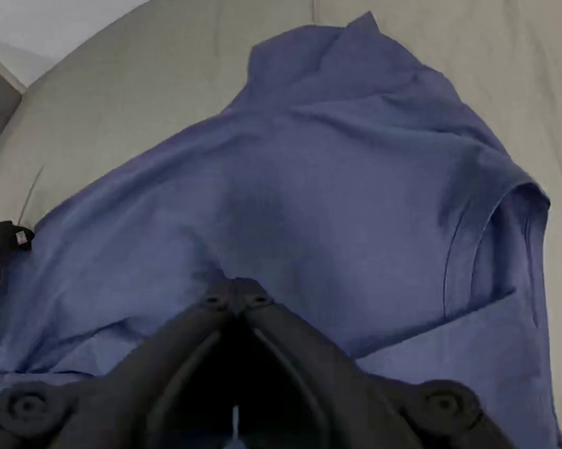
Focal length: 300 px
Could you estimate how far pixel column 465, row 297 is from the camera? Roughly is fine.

17 cm

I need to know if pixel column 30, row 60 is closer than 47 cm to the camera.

No

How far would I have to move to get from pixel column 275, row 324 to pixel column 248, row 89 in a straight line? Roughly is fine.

28 cm

